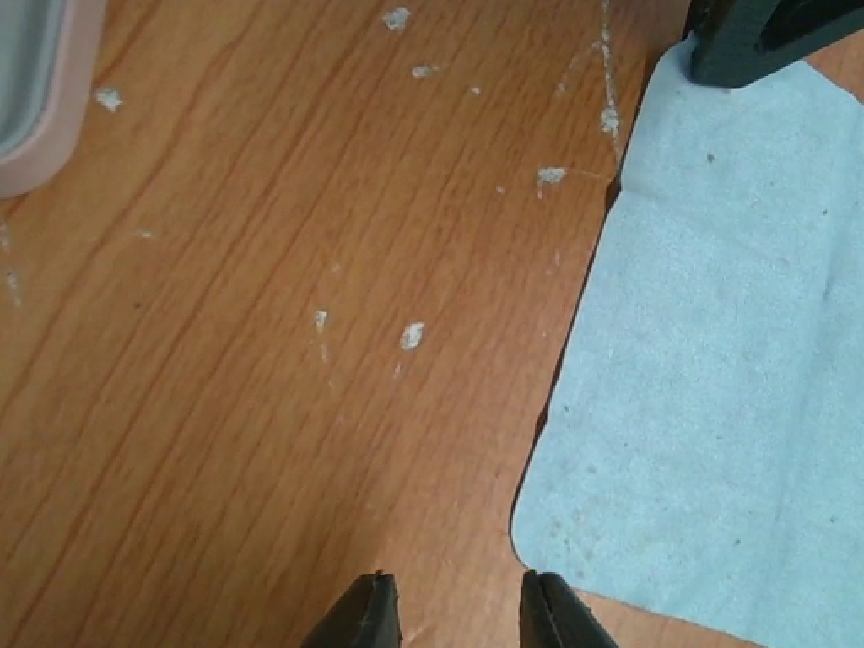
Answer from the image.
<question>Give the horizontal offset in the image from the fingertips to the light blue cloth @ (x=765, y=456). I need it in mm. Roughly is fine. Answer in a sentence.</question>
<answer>To be in line with the light blue cloth @ (x=765, y=456), the fingertips should slide 71 millimetres to the right.</answer>
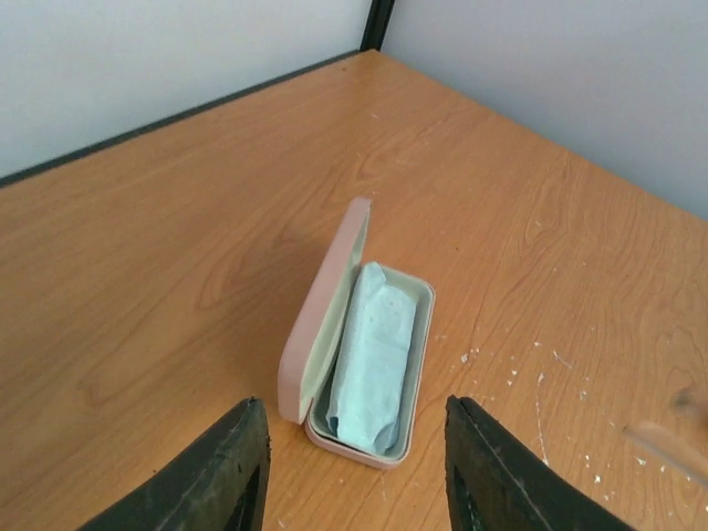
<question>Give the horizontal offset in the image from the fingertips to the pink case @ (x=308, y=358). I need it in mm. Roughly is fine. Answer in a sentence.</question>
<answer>To be in line with the pink case @ (x=308, y=358), the fingertips should slide 25 millimetres to the left.</answer>
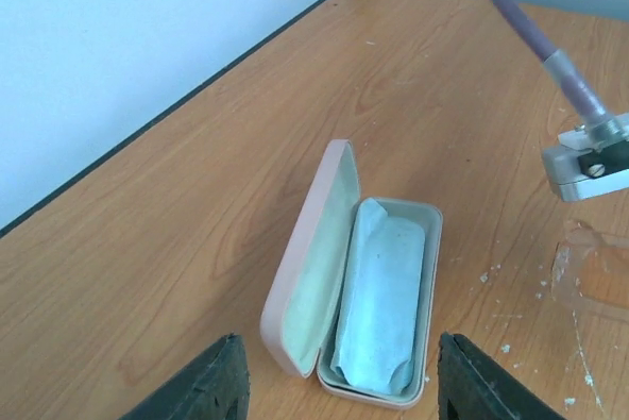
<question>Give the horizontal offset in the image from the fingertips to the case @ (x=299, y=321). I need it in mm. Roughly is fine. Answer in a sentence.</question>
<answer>To be in line with the case @ (x=299, y=321), the fingertips should slide 24 millimetres to the left.</answer>
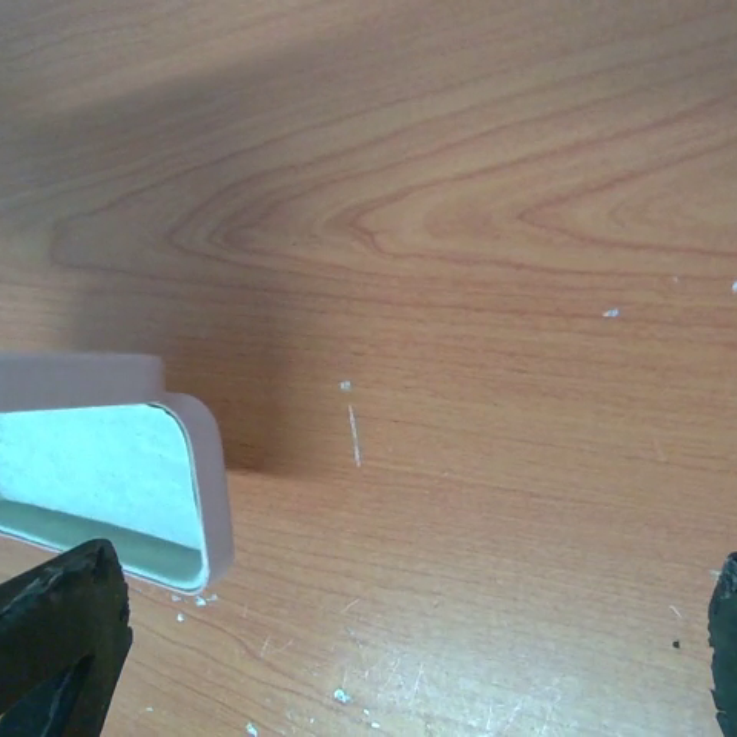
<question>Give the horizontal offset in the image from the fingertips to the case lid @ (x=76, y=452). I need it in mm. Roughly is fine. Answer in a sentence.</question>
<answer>To be in line with the case lid @ (x=76, y=452), the fingertips should slide 138 millimetres to the left.</answer>
